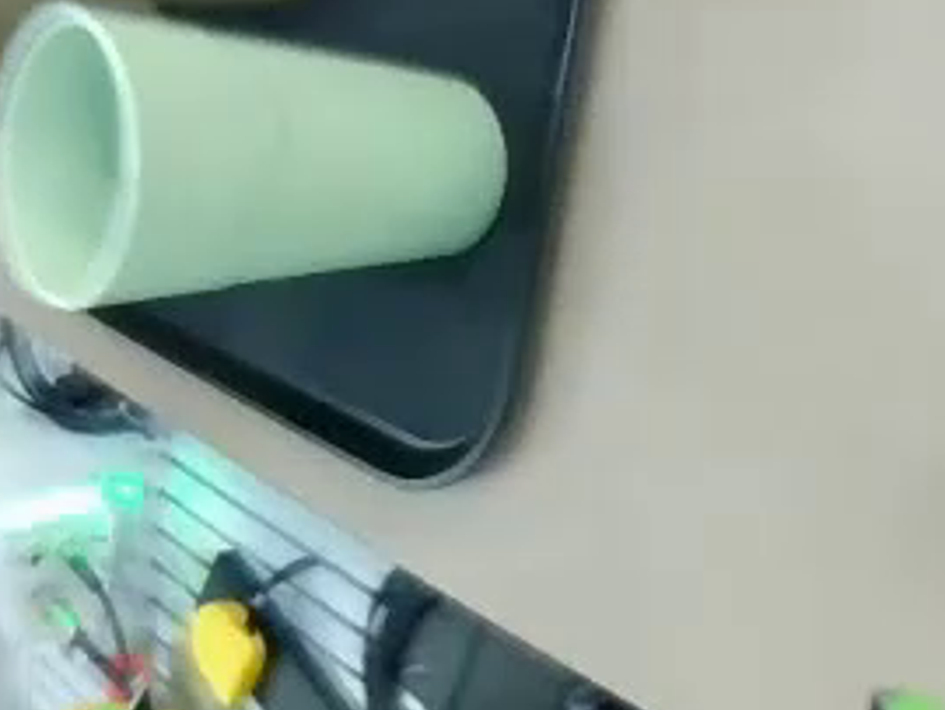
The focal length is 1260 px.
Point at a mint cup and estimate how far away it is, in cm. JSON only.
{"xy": [166, 155], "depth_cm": 32.8}
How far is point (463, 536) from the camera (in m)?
0.48
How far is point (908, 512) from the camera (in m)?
0.35
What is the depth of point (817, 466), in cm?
37.4
